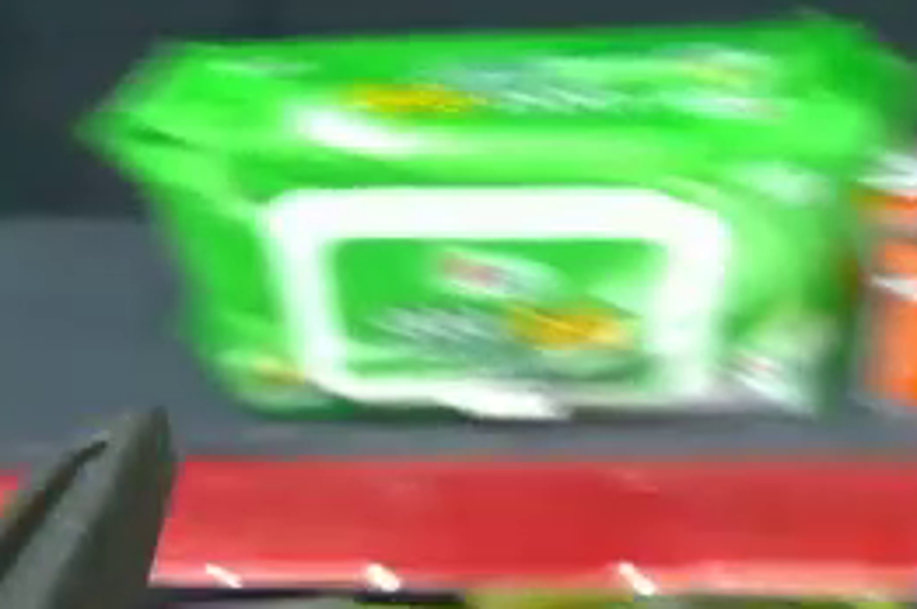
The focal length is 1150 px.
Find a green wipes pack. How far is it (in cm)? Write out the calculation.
Location: (509, 225)
Endpoints: (509, 36), (527, 414)
Span in the image = √((527 - 509)² + (414 - 36)²) = 378 px
Real span ≈ 11.5 cm
Distance = focal length · real span / span in the image = 1150 · 11.5 / 378 = 35.0 cm
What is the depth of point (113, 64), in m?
0.549
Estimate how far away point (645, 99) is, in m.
0.323
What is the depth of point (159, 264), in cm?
44.7
